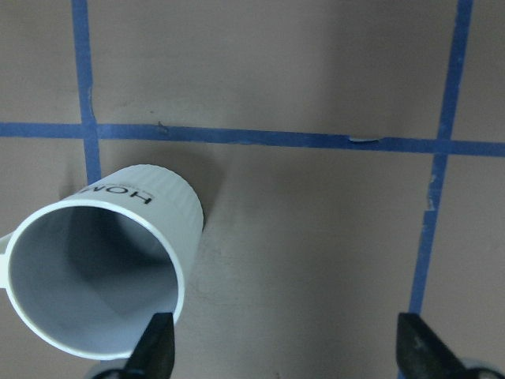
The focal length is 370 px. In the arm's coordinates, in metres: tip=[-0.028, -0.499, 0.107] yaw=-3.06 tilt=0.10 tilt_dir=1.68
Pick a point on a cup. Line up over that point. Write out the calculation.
Cup: pixel (98, 268)
Going straight down, the gripper lands at: (271, 237)
Error right in the image ~ -0.116 m
Error up in the image ~ -0.008 m
Image right, in the arm's axes = (cos(yaw), sin(yaw)) = (cos(-3.06), sin(-3.06)) = (-0.997, -0.082)
Image up, in the arm's axes = (-sin(yaw), cos(yaw)) = (0.082, -0.997)
Move = error right * image right + error up * image up = -0.116 * (-0.997, -0.082) + (-0.008) * (0.082, -0.997) = (0.115, 0.017) m
New position = tip + move = (-0.028, -0.499) + (0.115, 0.017) = (0.087, -0.482) m
Distance to move = sqrt(0.115**2 + 0.017**2) = 0.116 m
Lined up before moving (within 0.02 m)? 0.116 >= 0.02, so no
